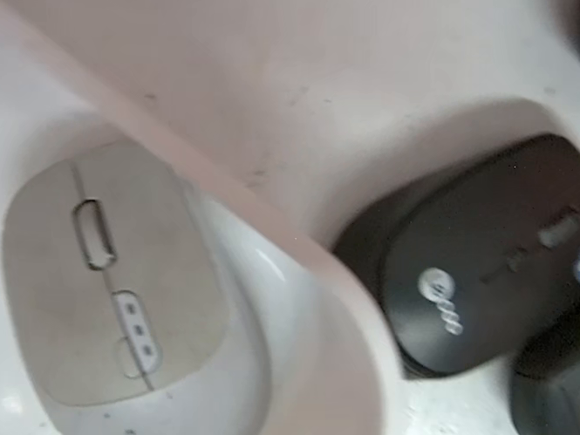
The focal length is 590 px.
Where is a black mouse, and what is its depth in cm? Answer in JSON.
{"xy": [475, 254], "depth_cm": 17.9}
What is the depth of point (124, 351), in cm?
16.0
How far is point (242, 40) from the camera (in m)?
0.189
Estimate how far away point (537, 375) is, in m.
0.193
